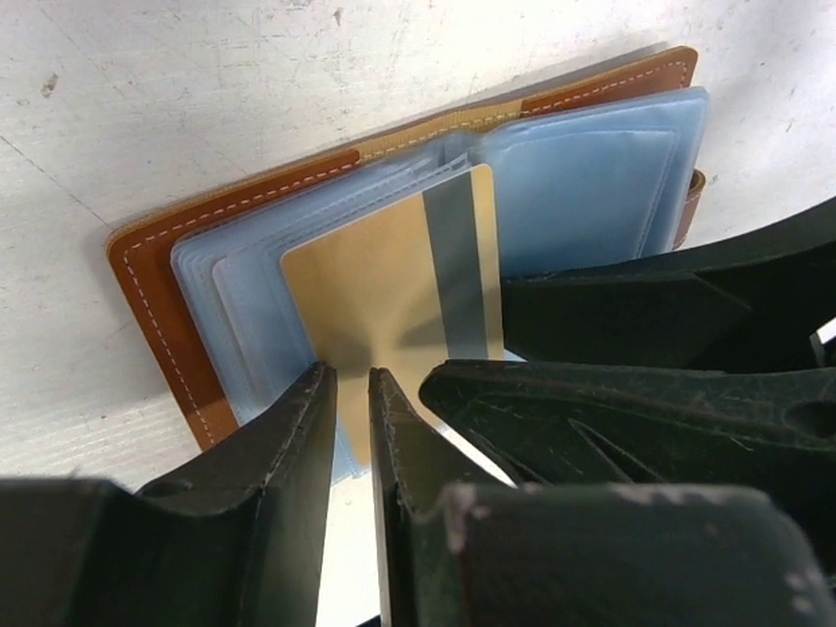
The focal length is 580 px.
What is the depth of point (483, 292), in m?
0.16
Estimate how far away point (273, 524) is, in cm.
6.9
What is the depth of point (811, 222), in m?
0.14
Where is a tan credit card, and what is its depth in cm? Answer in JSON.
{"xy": [395, 277], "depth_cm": 14.2}
